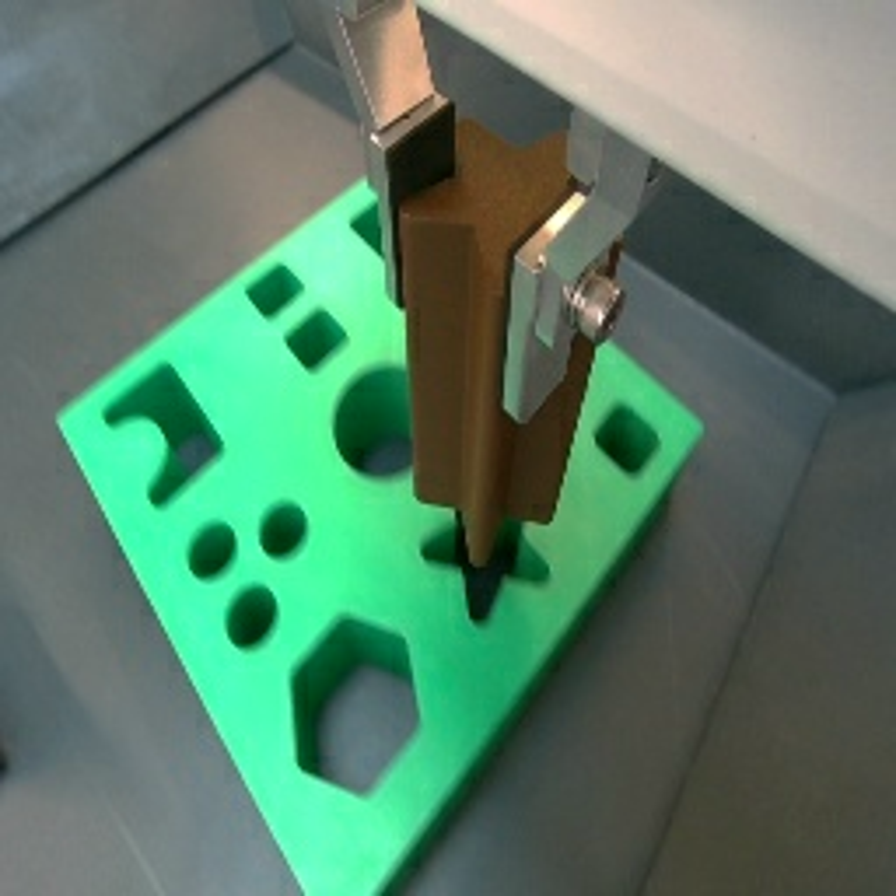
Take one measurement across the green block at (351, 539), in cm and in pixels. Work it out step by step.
Physical size: about 24.1 cm
Opposite edges: (118, 371), (538, 674)
Size in the image = sqrt((538 - 118)^2 + (674 - 371)^2) = 518 px
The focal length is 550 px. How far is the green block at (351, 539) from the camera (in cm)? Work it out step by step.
Distance from the camera = focal length * physical size / size in the image = 550 * 24.1 / 518 = 25.6 cm
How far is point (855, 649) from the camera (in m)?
0.229
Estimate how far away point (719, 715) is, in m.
0.250
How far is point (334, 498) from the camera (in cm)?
25.5
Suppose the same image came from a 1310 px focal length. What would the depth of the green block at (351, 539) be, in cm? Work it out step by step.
Distance from the camera = focal length * physical size / size in the image = 1310 * 24.1 / 518 = 60.9 cm
